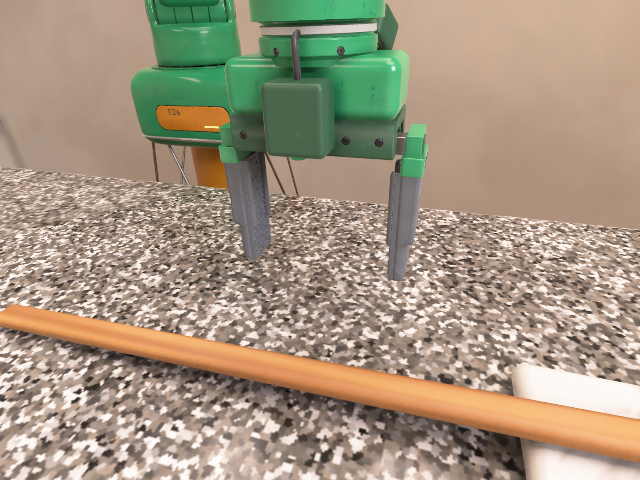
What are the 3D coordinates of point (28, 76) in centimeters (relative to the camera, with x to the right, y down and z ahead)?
(-131.6, -73.8, 171.3)

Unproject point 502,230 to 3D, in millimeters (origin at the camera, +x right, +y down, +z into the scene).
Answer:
(196, -10, 409)

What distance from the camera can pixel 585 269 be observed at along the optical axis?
34.2 cm

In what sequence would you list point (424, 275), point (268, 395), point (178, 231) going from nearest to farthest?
point (268, 395) < point (424, 275) < point (178, 231)

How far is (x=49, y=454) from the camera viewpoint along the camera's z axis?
20.8 cm

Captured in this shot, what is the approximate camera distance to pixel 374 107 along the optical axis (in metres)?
0.189

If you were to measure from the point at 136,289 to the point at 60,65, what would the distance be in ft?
5.890

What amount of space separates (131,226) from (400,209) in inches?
13.63

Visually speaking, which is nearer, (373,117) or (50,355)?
(373,117)

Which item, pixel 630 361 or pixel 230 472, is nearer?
pixel 230 472

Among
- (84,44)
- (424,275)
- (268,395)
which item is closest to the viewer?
(268,395)

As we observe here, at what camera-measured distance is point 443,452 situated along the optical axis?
20.3 centimetres

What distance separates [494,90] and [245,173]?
120.3 cm

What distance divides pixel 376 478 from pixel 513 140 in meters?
1.300

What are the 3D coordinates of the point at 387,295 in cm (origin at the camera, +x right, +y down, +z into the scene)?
(5.7, 4.7, 31.9)

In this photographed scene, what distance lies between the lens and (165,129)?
743 millimetres

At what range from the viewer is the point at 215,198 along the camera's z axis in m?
0.507

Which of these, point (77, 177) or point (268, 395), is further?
point (77, 177)

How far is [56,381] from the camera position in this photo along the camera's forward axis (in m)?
0.251

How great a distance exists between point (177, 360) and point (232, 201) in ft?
0.358

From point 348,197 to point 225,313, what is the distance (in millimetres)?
1262

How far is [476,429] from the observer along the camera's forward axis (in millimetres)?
213

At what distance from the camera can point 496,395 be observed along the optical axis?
19.9cm
